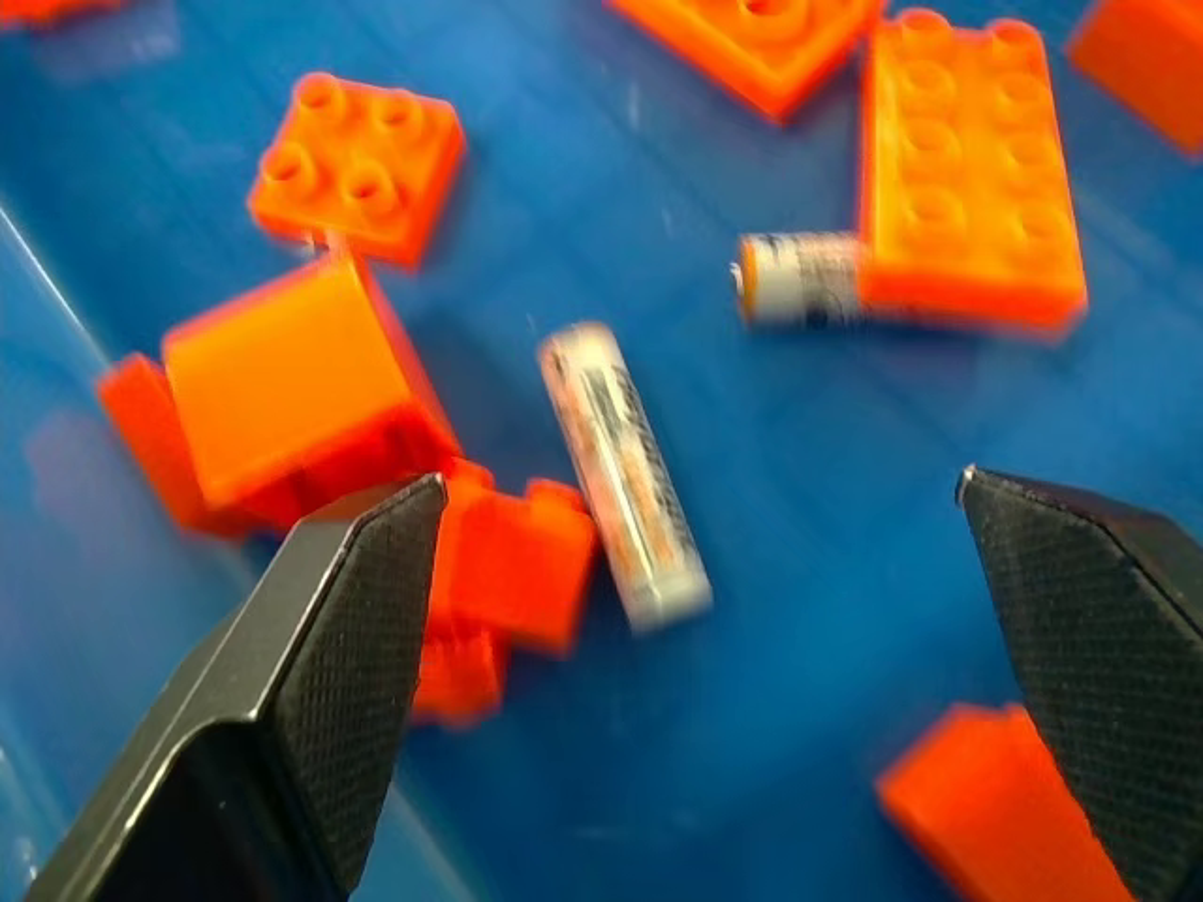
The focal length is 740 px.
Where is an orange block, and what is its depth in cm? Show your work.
Pixel: (361, 164)
Edge pixels: (274, 144), (446, 193)
Apparent span = sqrt((446 - 274)^2 + (193 - 144)^2) = 179 px
Physical span: about 3.3 cm
Depth = focal length * physical span / apparent span = 740 * 3.3 / 179 = 13.6 cm
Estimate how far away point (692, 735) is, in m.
0.113
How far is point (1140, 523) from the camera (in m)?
0.074
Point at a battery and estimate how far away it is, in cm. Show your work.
Pixel: (662, 581)
Edge pixels: (572, 328), (674, 619)
Apparent span = sqrt((674 - 572)^2 + (619 - 328)^2) = 308 px
Physical span: about 5.1 cm
Depth = focal length * physical span / apparent span = 740 * 5.1 / 308 = 12.3 cm
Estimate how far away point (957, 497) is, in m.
0.120
